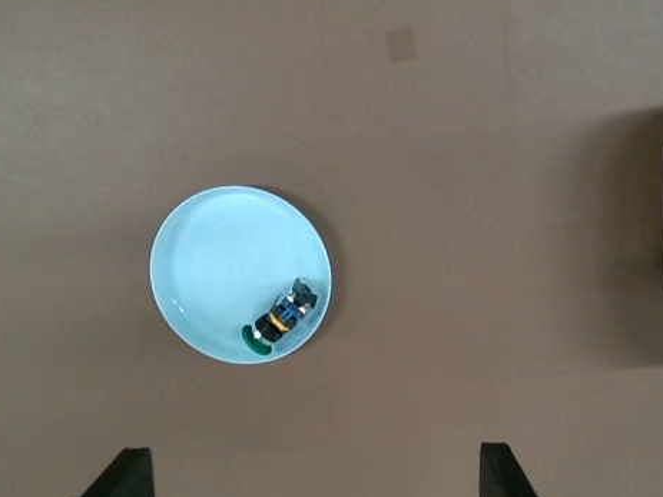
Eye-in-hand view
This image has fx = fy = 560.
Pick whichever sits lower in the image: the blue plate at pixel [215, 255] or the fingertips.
the fingertips
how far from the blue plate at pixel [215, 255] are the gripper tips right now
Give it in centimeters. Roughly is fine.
43 cm
